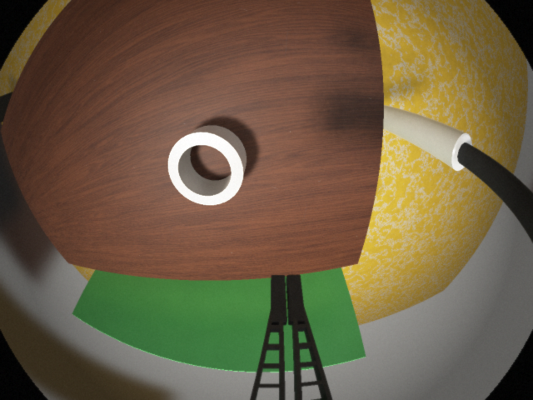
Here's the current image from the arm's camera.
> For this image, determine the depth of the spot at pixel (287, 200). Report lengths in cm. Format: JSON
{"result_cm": 31.5}
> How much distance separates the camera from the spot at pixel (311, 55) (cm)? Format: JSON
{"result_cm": 18.7}
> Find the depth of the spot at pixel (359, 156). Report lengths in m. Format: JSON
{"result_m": 0.268}
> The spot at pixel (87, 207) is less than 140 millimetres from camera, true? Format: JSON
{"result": false}
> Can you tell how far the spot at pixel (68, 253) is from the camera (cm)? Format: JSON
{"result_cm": 47.9}
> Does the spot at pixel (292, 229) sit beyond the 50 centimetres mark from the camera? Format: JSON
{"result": false}
